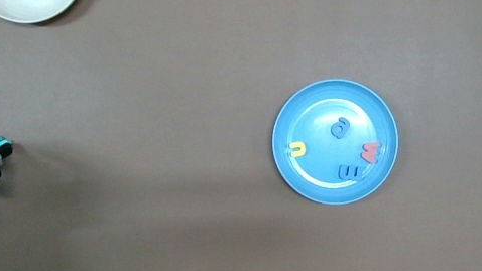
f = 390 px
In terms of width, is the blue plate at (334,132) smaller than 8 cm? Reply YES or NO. NO
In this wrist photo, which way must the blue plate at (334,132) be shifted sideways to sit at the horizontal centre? left
